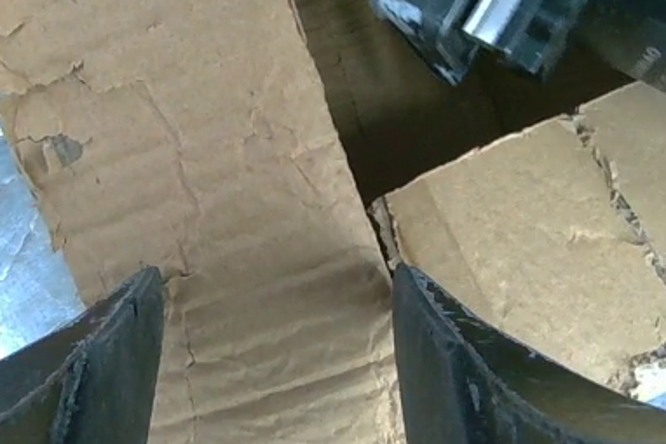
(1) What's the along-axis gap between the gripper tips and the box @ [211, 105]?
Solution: About 1.2 in along the axis.
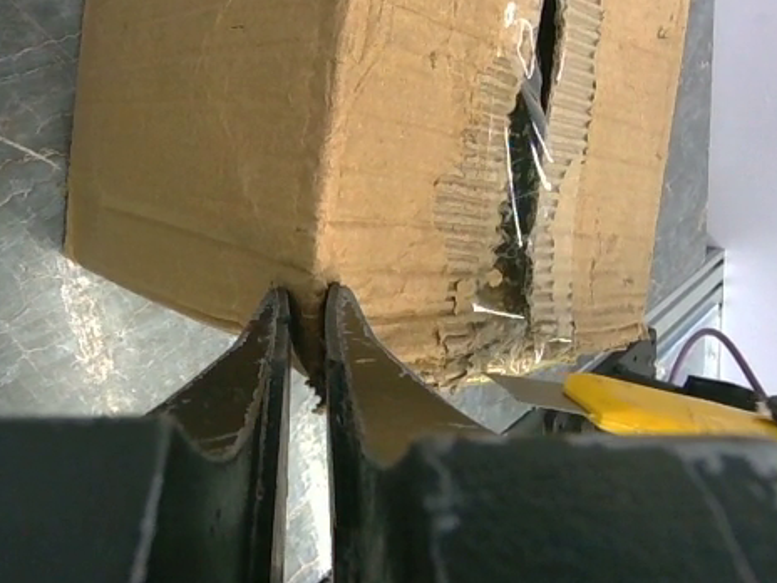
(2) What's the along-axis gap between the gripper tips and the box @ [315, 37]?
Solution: About 1.4 in along the axis.
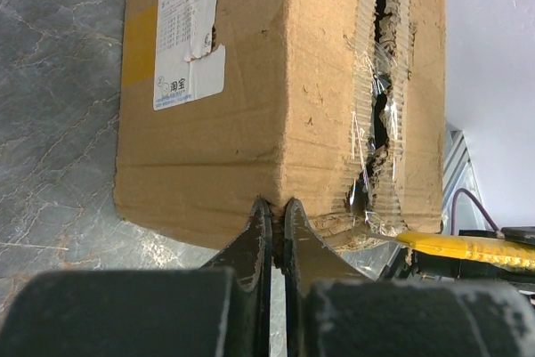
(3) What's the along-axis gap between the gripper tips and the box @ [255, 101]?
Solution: About 1.2 in along the axis.
